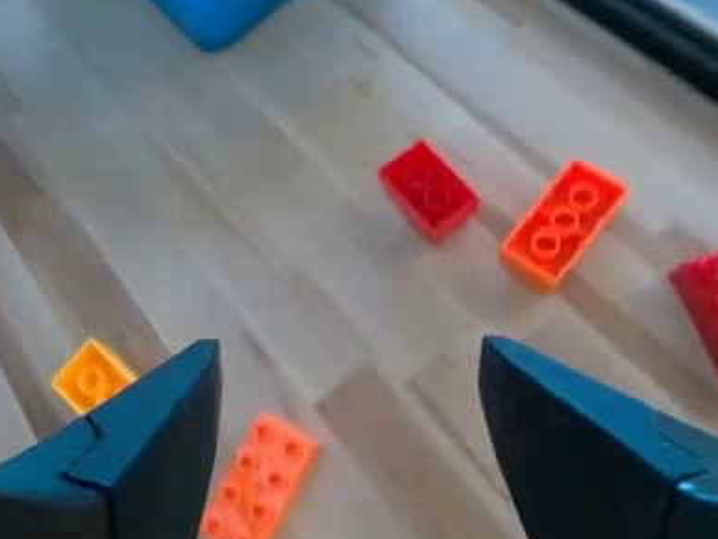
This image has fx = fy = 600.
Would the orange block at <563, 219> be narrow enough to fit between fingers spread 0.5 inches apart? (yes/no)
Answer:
no
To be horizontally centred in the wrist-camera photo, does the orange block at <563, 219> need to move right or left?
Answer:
left
